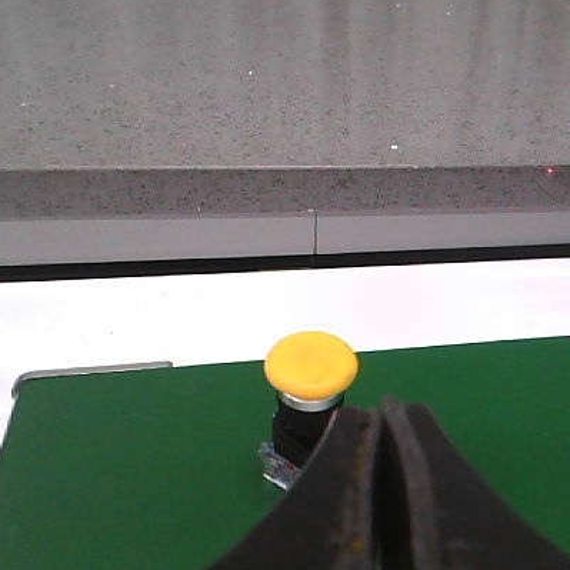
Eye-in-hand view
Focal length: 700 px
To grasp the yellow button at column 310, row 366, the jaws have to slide left.
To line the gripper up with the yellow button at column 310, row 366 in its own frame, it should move 2.5cm to the left and 6.0cm down.
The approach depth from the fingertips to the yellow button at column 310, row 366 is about 16.9cm.
